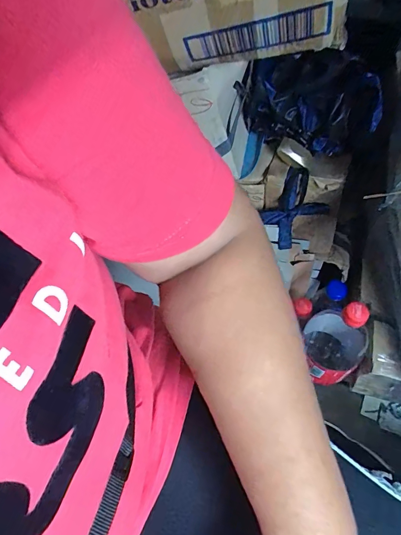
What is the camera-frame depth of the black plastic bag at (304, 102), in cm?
49.9
